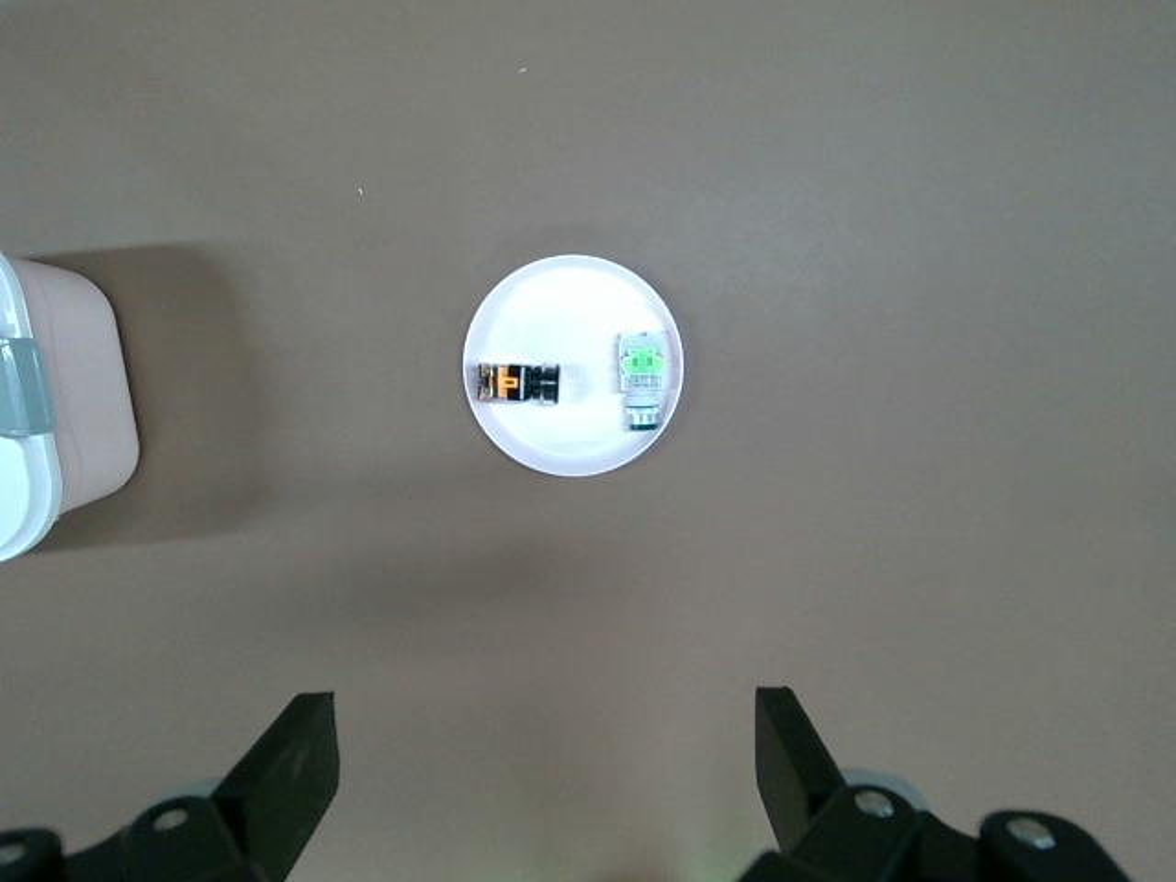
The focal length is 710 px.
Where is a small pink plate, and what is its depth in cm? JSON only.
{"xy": [572, 451], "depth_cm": 61.5}
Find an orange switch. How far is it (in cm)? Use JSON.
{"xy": [519, 384], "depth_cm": 57.8}
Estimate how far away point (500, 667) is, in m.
0.651
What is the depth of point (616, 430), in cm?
61.2
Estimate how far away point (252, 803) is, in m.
0.114
